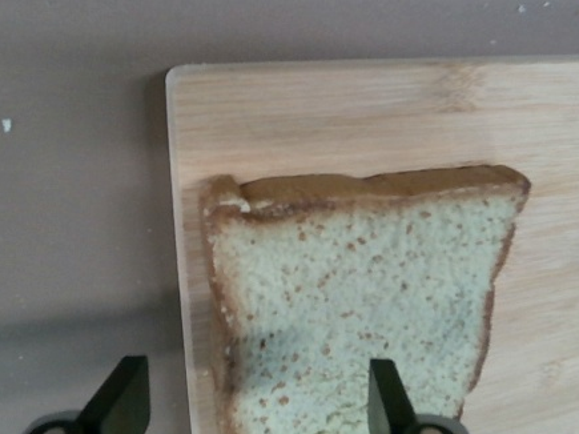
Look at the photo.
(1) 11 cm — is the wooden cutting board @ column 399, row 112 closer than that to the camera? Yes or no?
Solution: No
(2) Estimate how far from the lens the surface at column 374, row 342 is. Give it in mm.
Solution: 187 mm
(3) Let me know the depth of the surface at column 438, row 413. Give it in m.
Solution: 0.213 m
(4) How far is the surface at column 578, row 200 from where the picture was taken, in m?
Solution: 0.216 m
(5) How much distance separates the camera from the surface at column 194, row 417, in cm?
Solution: 20.5 cm
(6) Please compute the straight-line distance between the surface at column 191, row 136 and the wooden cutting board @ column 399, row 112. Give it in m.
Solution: 0.071 m
